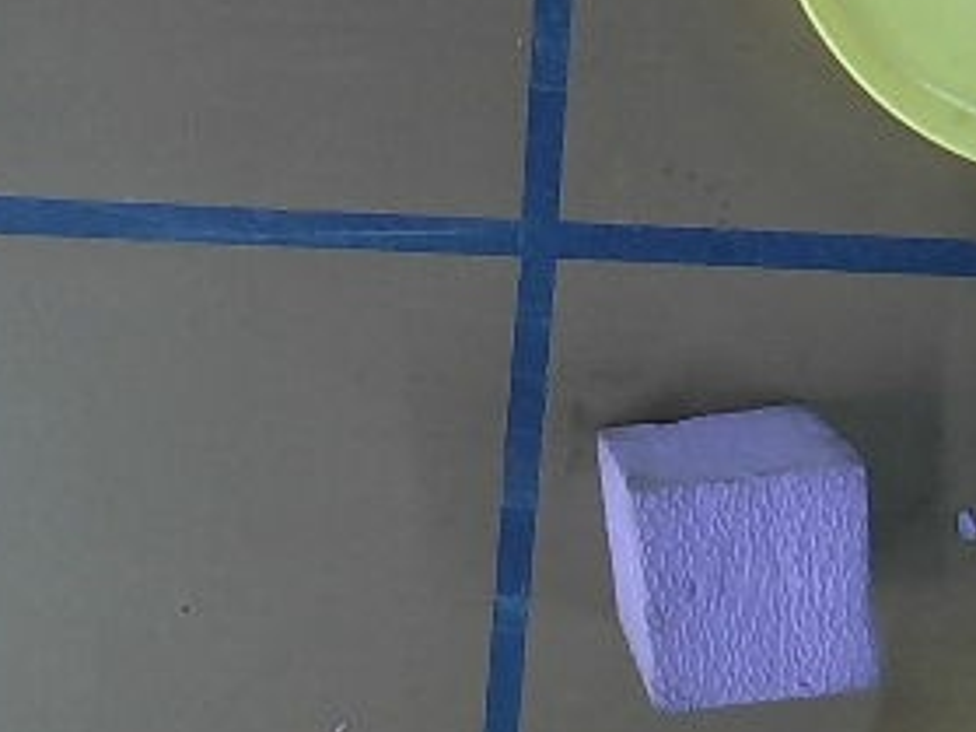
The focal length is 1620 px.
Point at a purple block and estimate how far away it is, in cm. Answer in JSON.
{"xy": [736, 509], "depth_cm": 39.3}
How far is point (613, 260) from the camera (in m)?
0.439
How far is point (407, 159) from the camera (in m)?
0.431
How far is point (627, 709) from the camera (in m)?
0.475
